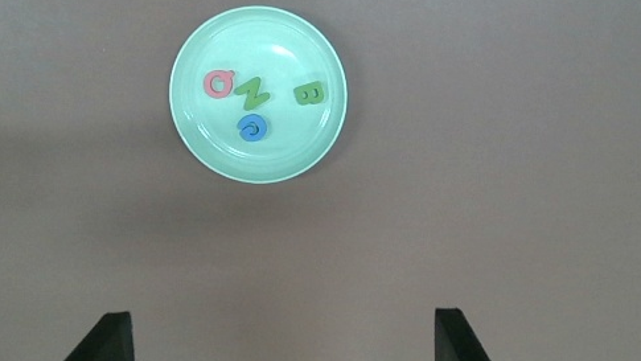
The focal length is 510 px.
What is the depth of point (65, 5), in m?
0.581
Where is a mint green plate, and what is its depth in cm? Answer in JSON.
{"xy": [257, 77], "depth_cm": 58.6}
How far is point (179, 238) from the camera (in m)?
0.627
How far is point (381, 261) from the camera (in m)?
0.627
